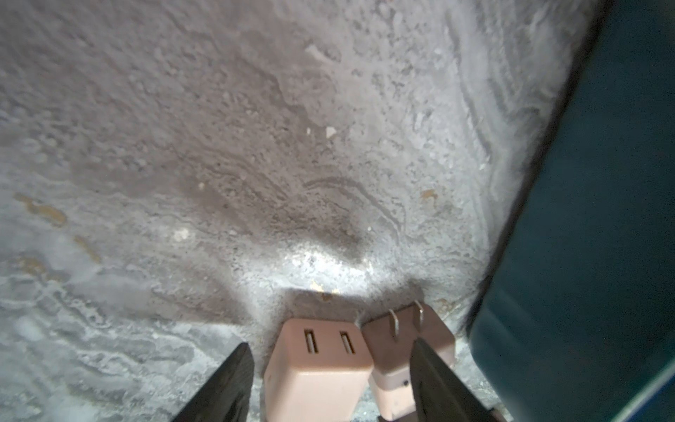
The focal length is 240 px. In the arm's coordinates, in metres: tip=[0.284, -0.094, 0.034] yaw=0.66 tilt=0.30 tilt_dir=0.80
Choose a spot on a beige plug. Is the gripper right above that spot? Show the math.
Beige plug: pixel (320, 368)
Spot straight below the gripper: (329, 340)
Error right in the picture ≈ -0.006 m
Error up in the picture ≈ -0.003 m
Picture right, in the arm's axes = (cos(yaw), sin(yaw)) = (cos(0.66), sin(0.66)) = (0.790, 0.613)
Picture up, in the arm's axes = (-sin(yaw), cos(yaw)) = (-0.613, 0.790)
Move = error right × picture right + error up × picture up = -0.006 × (0.790, 0.613) + (-0.003) × (-0.613, 0.790) = (-0.003, -0.006) m
Target = tip + move = (0.284, -0.094) + (-0.003, -0.006) = (0.281, -0.100) m
Length of the move = √((-0.003)² + (-0.006)²) = 0.007 m
Lined up (within 0.02 m)? 0.007 < 0.02, so yes
